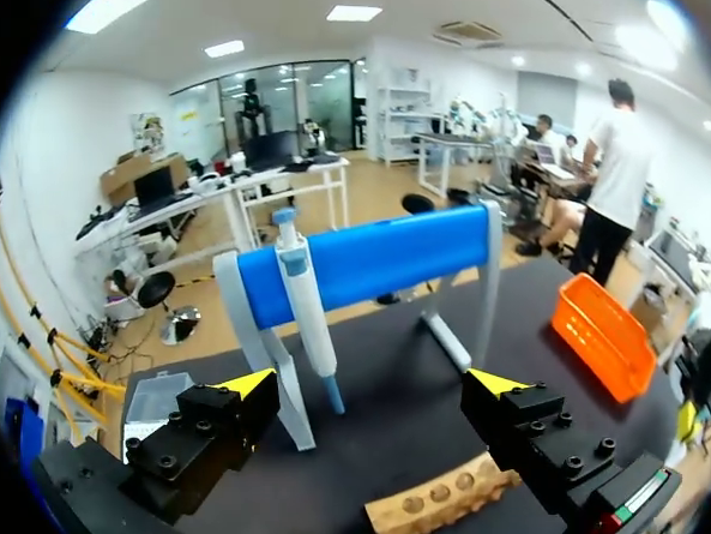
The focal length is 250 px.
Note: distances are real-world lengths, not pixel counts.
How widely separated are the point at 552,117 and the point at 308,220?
5414 mm

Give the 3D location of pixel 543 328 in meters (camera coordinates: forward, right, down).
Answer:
(0.420, 0.397, 0.125)

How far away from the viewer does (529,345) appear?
0.396 metres

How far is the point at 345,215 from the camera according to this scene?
6.087 feet

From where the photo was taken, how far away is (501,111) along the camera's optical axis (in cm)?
211.1

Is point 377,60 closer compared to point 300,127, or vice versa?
point 377,60

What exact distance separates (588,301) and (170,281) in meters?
1.947

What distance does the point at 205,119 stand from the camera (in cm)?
402.6

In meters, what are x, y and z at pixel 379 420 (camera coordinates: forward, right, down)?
(0.322, 0.033, 0.223)

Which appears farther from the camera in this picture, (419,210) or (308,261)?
(419,210)

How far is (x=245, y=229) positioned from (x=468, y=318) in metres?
1.805

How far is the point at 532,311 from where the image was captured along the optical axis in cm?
46.1

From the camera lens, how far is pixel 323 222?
100.35 inches

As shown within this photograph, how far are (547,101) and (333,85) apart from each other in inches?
184.25

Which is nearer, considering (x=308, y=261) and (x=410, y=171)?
(x=308, y=261)

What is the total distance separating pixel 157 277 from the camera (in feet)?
4.390

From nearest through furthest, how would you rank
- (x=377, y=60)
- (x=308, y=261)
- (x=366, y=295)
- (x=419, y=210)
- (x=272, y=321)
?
(x=308, y=261), (x=272, y=321), (x=366, y=295), (x=419, y=210), (x=377, y=60)

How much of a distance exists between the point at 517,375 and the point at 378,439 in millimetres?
264

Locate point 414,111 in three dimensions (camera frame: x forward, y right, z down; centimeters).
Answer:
(398.3, 103.7, -289.7)

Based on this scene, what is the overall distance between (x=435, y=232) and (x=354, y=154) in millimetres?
5378

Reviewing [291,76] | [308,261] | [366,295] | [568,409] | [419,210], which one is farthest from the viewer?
[291,76]

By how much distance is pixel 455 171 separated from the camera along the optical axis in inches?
161.02

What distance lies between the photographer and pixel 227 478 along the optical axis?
0.778 ft
